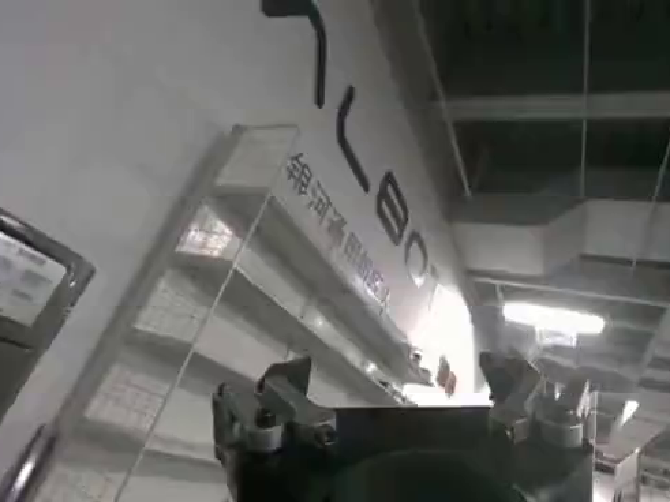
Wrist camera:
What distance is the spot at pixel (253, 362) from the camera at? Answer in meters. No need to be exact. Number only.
2.2
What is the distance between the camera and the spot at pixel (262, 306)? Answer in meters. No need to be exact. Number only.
2.0
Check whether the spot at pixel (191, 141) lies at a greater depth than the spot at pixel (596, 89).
No
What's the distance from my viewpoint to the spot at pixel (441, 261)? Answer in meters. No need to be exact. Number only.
4.7
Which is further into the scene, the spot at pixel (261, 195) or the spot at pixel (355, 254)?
spot at pixel (355, 254)
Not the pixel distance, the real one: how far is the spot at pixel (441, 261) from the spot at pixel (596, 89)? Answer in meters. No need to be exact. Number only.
2.1
